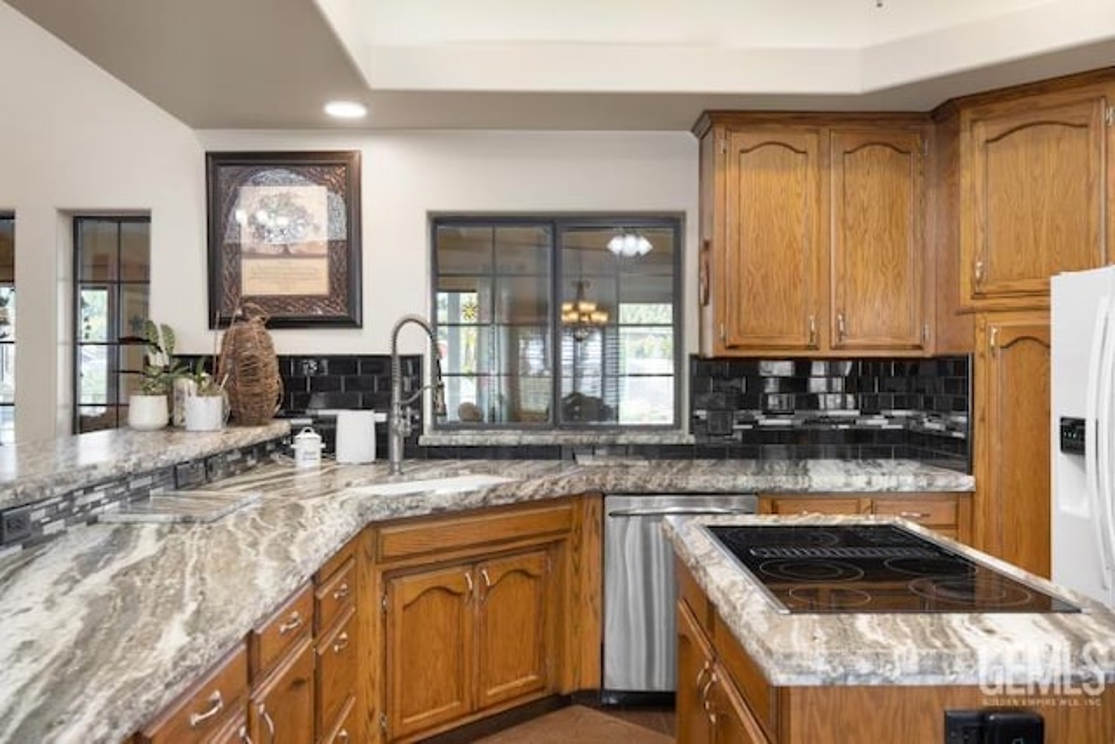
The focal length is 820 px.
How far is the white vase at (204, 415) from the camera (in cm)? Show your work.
Opposite edges: (184, 412), (225, 412)
Actual size ≈ 15.6 cm
Apparent size = 225 - 184 = 41 px
Depth = focal length * actual size / apparent size = 820 * 15.6 / 41 = 312.0 cm
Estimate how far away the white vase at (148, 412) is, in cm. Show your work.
Opposite edges: (127, 412), (169, 412)
Actual size ≈ 15.7 cm
Apparent size = 169 - 127 = 42 px
Depth = focal length * actual size / apparent size = 820 * 15.7 / 42 = 306.5 cm
